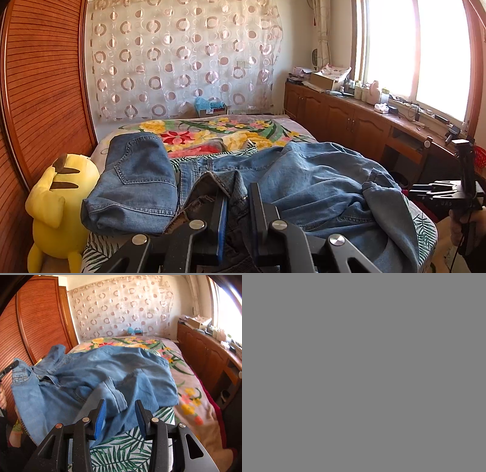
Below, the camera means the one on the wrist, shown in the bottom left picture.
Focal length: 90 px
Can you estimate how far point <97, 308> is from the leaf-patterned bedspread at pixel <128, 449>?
approx 87.1 inches
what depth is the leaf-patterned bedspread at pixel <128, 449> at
Estimated at 6.0 inches.
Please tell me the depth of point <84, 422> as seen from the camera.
2.8 inches from the camera.
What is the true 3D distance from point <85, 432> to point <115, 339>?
58.7 inches or so.
